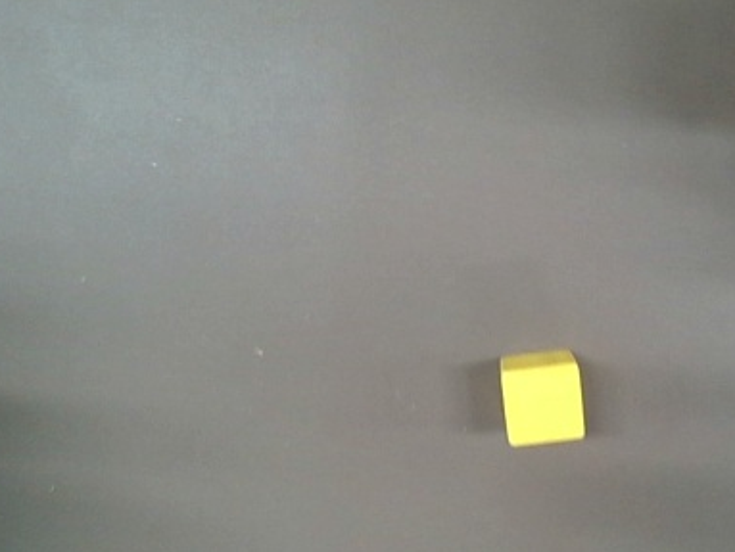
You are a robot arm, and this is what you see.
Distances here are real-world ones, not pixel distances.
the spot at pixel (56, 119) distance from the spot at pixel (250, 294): 6.8 inches
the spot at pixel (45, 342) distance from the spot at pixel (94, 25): 8.6 inches
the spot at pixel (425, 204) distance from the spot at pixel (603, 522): 10.3 inches
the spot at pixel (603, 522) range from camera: 20.1 inches
